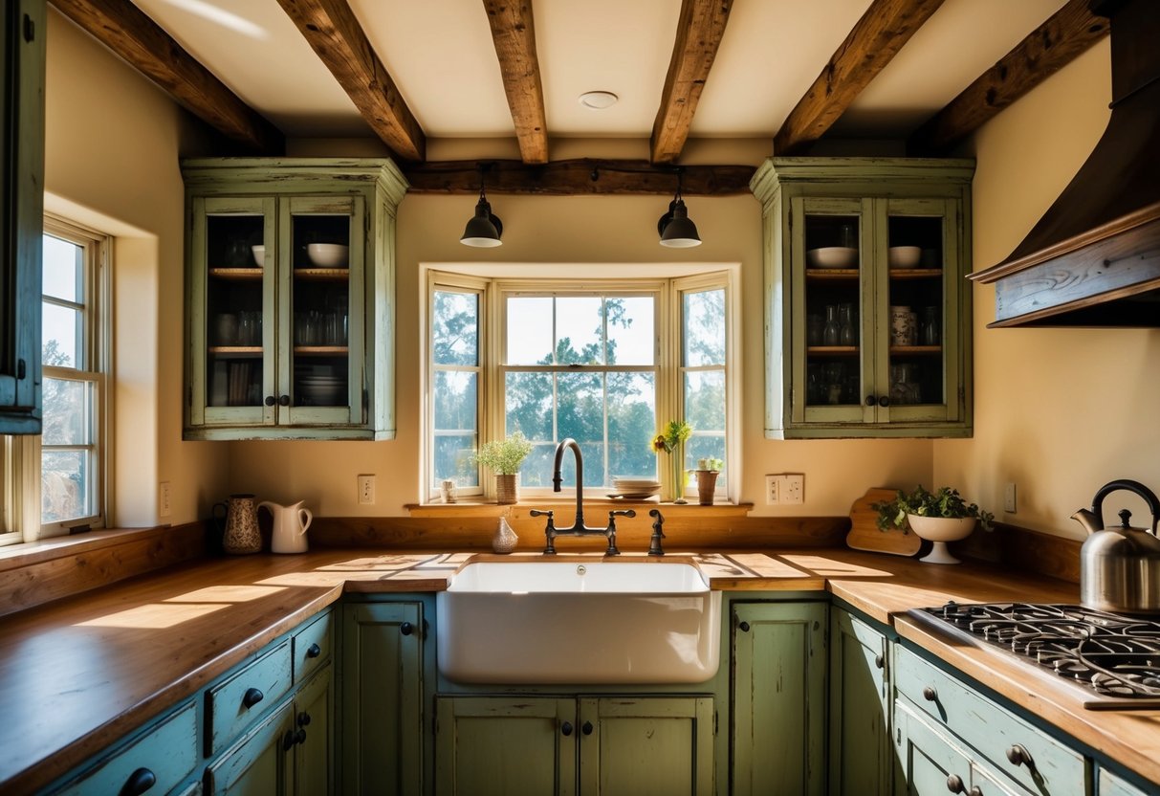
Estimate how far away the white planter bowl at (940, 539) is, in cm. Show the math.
Endpoints: (909, 523), (976, 523)
Physical size: about 24.0 cm
Size in the image = 976 - 909 = 67 px
Focal length: about 740 px
Distance = focal length * physical size / size in the image = 740 * 24.0 / 67 = 265.1 cm
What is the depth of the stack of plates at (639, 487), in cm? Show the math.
Endpoints: (613, 486), (660, 486)
Physical size: about 19.9 cm
Size in the image = 660 - 613 = 47 px
Distance = focal length * physical size / size in the image = 740 * 19.9 / 47 = 313.3 cm
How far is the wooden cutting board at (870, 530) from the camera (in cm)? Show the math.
Endpoints: (845, 540), (921, 540)
Physical size: about 30.2 cm
Size in the image = 921 - 845 = 76 px
Distance = focal length * physical size / size in the image = 740 * 30.2 / 76 = 294.1 cm
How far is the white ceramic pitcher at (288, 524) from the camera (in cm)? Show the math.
Endpoints: (259, 507), (305, 507)
Physical size: about 18.3 cm
Size in the image = 305 - 259 = 46 px
Distance = focal length * physical size / size in the image = 740 * 18.3 / 46 = 294.4 cm
